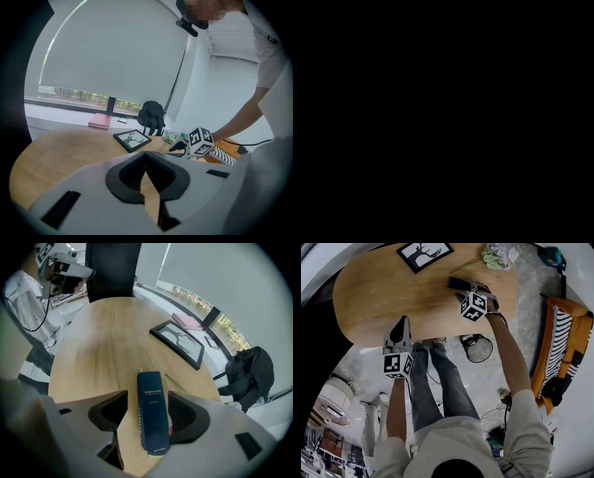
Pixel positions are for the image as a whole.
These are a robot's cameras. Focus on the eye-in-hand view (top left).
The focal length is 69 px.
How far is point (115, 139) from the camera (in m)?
0.348
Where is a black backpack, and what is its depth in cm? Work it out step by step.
Position in the image: (151, 117)
Endpoints: (138, 113), (164, 122)
Size in the image = √((164 − 138)² + (122 − 113)²) = 28 px
Actual size ≈ 36.9 cm
Depth = focal length × actual size / size in the image = 69 × 36.9 / 28 = 90.9 cm
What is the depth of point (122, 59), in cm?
56.6
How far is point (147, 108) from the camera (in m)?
0.845
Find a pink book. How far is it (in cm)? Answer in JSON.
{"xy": [100, 120], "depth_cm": 54.9}
